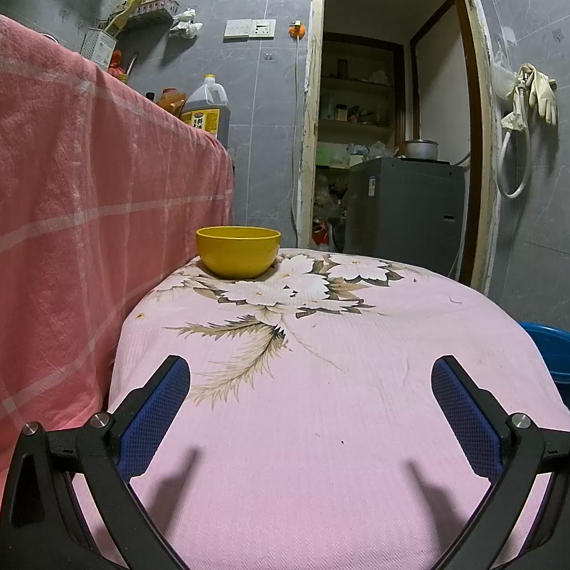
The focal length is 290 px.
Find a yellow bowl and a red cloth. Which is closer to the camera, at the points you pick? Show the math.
Yellow bowl: pixel (236, 253), depth ≈ 40.2 cm
Red cloth: pixel (72, 193), depth ≈ 15.3 cm
Depths: 15.3 < 40.2
Closer to the camera: red cloth
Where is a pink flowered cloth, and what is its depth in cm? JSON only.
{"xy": [309, 448], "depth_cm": 13.4}
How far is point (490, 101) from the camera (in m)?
0.816
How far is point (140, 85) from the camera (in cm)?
71.7
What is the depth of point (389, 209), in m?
1.263
